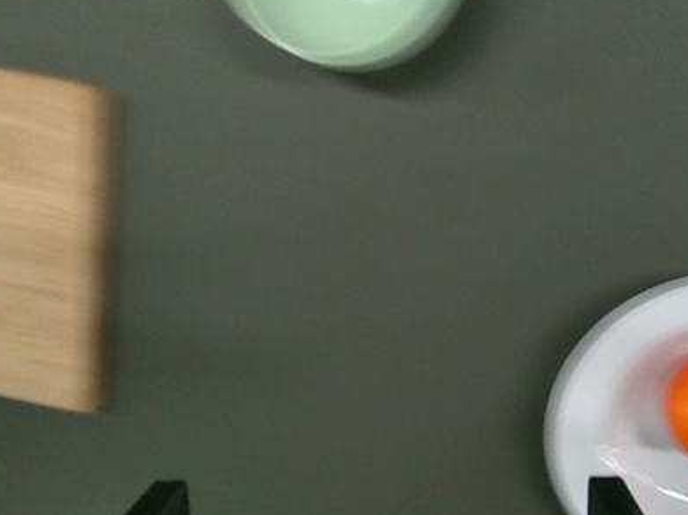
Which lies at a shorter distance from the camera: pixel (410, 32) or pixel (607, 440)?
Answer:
pixel (410, 32)
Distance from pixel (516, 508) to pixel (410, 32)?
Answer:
0.337 m
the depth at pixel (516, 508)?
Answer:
0.482 m
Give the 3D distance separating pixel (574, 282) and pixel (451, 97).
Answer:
0.144 m
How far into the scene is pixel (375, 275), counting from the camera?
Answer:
0.465 m
